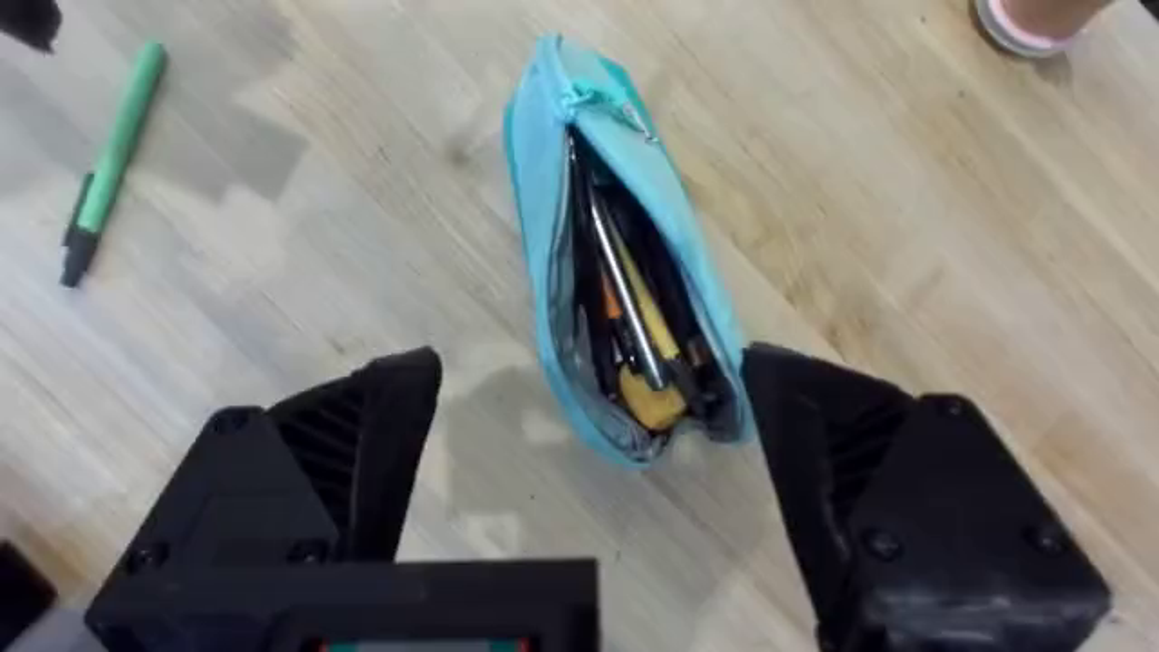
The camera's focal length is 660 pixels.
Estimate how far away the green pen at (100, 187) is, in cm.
36.6
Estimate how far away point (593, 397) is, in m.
0.336
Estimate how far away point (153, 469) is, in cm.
36.9
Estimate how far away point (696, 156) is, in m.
0.405
